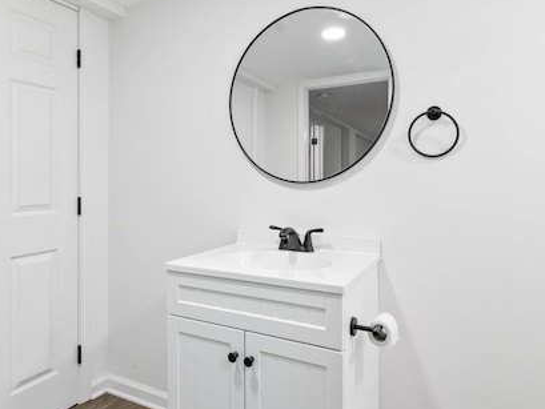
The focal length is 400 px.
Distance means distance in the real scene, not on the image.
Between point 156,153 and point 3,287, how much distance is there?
93 cm

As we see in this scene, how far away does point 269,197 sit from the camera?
1840 mm

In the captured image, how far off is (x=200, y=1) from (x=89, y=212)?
128 centimetres

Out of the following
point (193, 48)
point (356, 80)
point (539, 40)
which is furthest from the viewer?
point (193, 48)

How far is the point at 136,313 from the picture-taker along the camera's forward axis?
7.48 feet

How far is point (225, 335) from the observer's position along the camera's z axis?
1.36 metres

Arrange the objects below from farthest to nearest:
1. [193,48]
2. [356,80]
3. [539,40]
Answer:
[193,48], [356,80], [539,40]

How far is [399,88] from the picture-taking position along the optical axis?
154cm

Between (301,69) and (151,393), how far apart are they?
6.05 ft

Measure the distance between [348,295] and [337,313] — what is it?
68mm

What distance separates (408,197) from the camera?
5.07 feet

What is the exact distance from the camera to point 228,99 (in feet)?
6.29

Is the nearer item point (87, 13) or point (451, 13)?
point (451, 13)

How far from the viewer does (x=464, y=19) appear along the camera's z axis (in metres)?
1.41

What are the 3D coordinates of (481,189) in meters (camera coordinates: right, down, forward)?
(0.75, -0.05, 1.43)

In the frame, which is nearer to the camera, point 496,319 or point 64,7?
point 496,319

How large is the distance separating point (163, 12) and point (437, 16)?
141cm

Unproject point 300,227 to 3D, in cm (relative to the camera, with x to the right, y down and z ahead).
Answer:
(12, 10, 177)

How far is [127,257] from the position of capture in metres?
2.30

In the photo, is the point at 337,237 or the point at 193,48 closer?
the point at 337,237

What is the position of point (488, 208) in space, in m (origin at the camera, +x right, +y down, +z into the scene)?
(0.76, 0.01, 1.42)

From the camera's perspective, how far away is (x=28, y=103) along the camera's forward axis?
1929 mm

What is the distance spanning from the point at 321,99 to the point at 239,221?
2.25 feet
